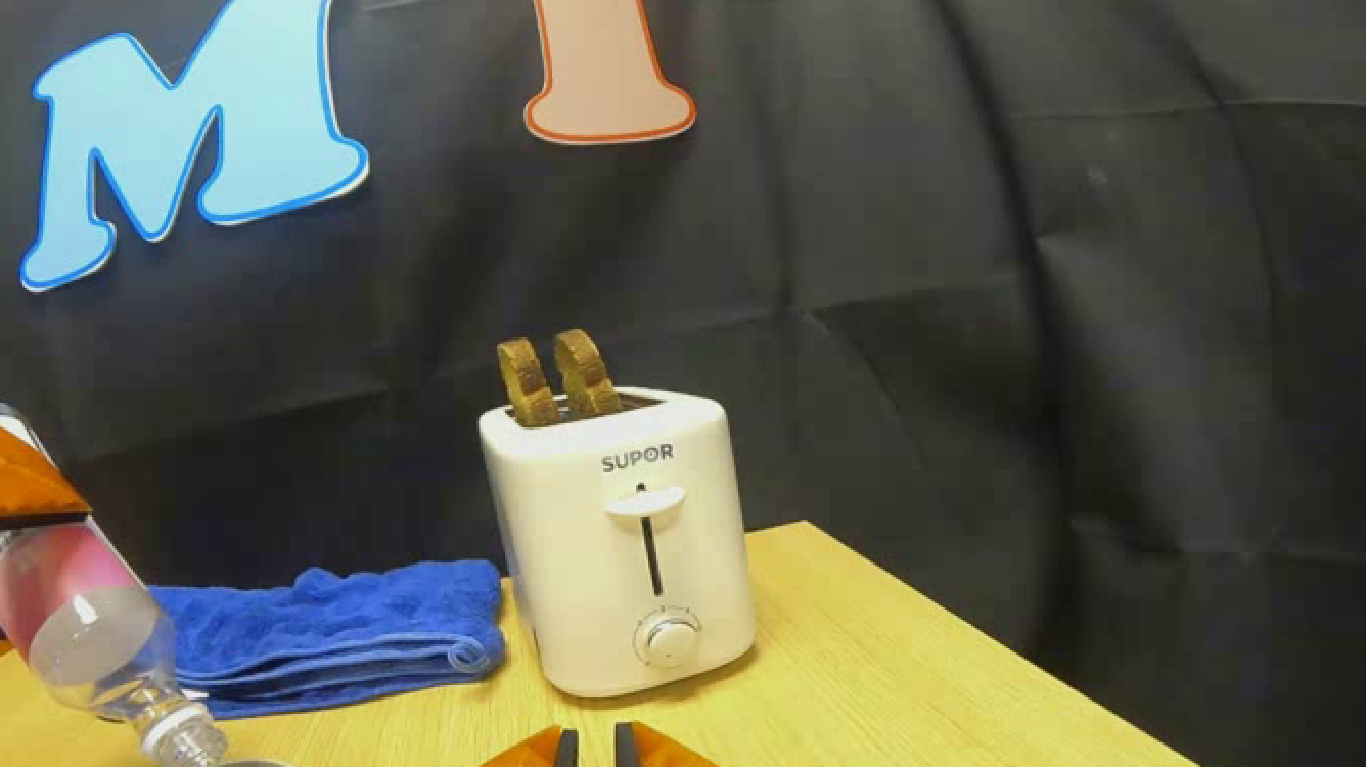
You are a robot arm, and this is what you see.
Side to side, the width of the white toaster is about 12.1 cm.
